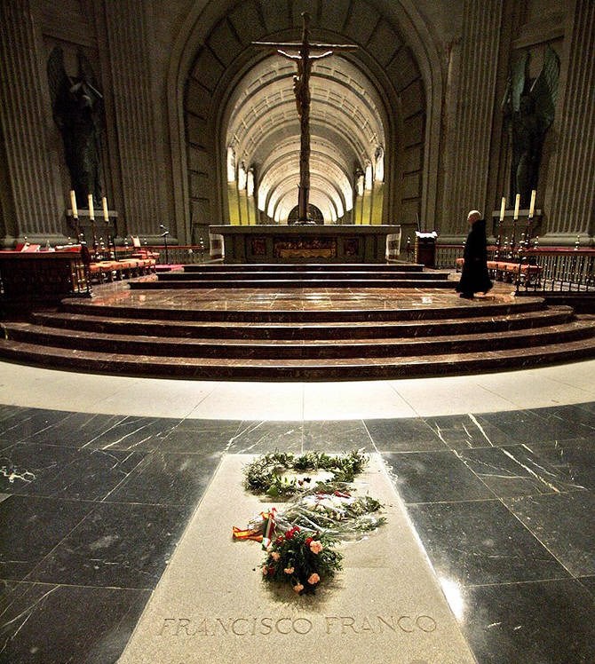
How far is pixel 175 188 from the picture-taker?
14.4 m

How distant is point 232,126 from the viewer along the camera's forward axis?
1856 cm

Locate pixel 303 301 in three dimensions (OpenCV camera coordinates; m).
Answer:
(0.10, -0.51, 6.22)

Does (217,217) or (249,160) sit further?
(249,160)

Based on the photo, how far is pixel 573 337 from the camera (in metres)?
5.52

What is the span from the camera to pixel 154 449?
273 cm

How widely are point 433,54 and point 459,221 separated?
6.04m

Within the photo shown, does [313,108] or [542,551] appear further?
[313,108]

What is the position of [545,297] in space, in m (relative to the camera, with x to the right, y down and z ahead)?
(4.80, -0.66, 7.16)

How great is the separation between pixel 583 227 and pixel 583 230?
3.2 inches

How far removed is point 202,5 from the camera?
43.5ft

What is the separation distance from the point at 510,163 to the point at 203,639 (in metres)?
15.3

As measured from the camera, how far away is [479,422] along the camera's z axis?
10.3ft

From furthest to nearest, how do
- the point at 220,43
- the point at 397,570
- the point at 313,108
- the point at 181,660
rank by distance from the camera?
the point at 313,108 → the point at 220,43 → the point at 397,570 → the point at 181,660

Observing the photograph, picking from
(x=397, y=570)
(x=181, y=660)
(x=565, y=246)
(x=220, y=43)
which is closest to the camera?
(x=181, y=660)

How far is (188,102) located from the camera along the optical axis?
47.4ft

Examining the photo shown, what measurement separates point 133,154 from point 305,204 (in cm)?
834

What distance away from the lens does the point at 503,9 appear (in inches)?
476

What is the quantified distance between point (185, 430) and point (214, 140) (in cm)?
1612

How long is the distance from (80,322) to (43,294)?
2.08 metres

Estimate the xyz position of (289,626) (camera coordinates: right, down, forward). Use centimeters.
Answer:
(-3, 111, 139)

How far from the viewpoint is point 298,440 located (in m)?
2.84

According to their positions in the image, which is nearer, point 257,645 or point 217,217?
point 257,645
